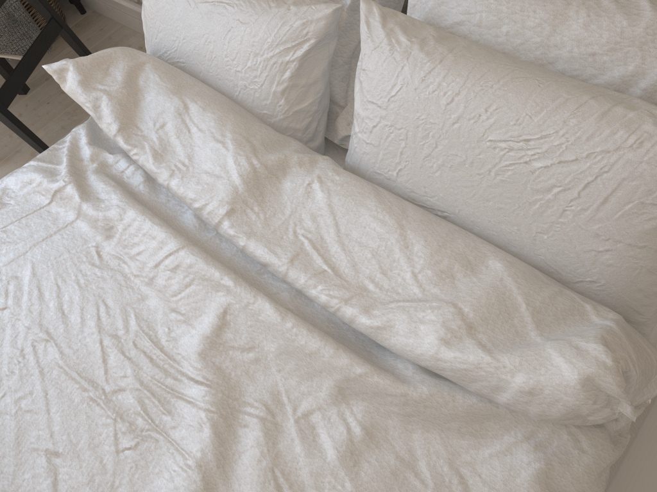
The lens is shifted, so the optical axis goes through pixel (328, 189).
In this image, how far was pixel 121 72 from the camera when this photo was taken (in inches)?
42.5

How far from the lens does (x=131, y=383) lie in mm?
822

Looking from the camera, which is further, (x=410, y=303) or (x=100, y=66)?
(x=100, y=66)

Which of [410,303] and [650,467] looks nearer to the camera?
[410,303]

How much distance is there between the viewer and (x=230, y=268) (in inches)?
35.3

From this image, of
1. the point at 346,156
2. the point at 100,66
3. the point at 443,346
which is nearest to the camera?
the point at 443,346

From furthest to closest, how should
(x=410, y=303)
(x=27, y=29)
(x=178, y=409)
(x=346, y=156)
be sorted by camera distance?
1. (x=27, y=29)
2. (x=346, y=156)
3. (x=178, y=409)
4. (x=410, y=303)

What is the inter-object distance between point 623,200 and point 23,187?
1045 mm

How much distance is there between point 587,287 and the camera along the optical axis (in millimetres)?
712

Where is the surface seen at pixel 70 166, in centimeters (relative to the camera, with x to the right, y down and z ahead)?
(-49, -4, 107)

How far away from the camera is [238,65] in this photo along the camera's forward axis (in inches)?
40.0

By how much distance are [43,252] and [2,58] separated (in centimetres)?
136

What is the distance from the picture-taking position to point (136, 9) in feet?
6.78

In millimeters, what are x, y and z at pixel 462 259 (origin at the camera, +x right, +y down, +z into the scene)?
(173, 92, 734)

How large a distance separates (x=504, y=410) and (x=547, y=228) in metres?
0.23

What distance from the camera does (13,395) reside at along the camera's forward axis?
850 mm

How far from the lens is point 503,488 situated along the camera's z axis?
25.1 inches

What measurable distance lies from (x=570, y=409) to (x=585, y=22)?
0.47 meters

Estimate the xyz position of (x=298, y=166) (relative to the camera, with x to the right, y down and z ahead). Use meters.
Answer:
(-0.05, -0.04, 0.91)

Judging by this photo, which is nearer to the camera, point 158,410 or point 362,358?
point 362,358

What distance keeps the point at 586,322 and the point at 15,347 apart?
84cm

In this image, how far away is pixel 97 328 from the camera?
35.0 inches

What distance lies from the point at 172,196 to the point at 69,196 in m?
0.19
